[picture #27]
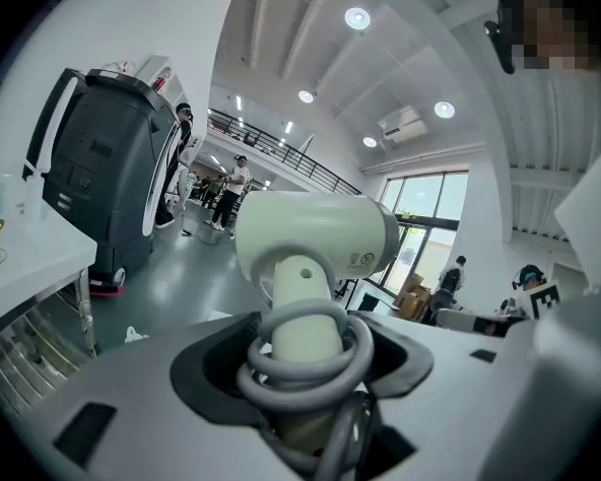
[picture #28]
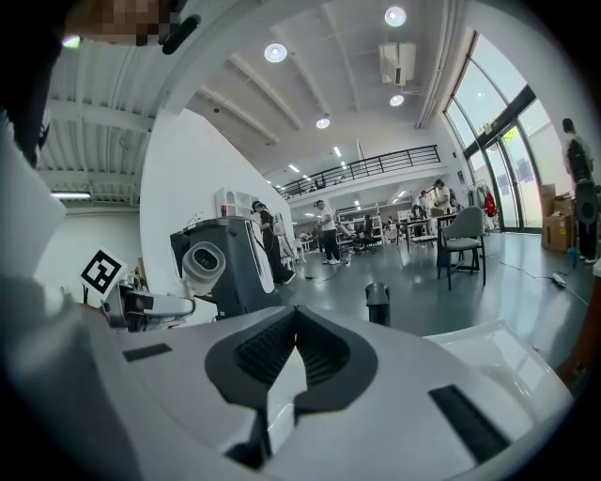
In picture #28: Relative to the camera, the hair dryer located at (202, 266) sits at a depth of 20 centimetres.
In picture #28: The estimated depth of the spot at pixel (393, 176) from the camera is 456 centimetres.
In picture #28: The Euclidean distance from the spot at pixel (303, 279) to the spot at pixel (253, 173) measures 286 centimetres.
